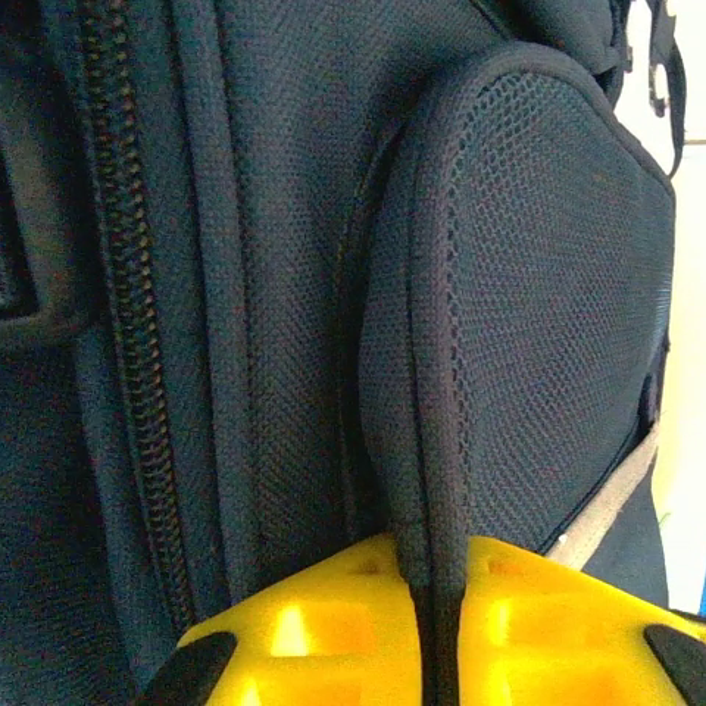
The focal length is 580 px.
Is the zipper at x=103, y=40 leftward or rightward of the gripper? Tell me briefly.
From what I can see, left.
Does the bag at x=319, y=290 sit on the left-hand side of the gripper in this picture?
Yes.
you need to point at the bag - up or down in your camera picture? Answer in a sentence.
Camera frame says up.
